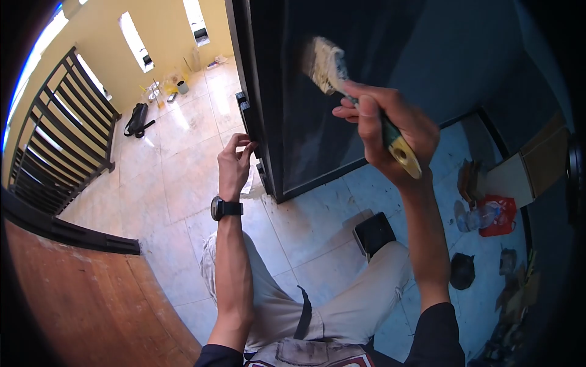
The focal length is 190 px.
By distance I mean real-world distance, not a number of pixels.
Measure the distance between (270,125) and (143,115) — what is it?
1299mm

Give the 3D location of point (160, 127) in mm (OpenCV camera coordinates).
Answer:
(-889, -369, 1016)

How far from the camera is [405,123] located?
0.403 ft

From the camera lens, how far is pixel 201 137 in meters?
0.97

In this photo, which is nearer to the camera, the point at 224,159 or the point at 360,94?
the point at 360,94

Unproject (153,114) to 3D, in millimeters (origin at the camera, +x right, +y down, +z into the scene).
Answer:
(-1000, -484, 1030)

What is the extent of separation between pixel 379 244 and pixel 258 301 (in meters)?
0.65

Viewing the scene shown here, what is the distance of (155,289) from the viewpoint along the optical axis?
1.945 ft

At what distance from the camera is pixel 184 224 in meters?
0.79

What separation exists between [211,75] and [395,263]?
1.58m

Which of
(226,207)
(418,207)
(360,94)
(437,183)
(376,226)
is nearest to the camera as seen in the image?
(360,94)

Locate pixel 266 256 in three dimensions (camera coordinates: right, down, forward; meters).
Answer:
(-0.108, 0.320, 0.761)

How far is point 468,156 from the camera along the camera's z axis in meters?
0.96

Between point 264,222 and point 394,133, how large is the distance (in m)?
0.74

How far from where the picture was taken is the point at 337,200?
0.84 metres

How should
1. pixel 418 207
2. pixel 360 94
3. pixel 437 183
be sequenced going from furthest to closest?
1. pixel 437 183
2. pixel 418 207
3. pixel 360 94

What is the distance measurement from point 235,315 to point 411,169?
1.163 feet

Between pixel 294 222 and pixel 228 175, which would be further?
pixel 294 222

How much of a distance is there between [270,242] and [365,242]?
1.359 ft

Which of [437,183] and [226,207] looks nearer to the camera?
[226,207]

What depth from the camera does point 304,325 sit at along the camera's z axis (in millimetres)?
374

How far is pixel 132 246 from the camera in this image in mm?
621

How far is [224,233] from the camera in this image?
332mm
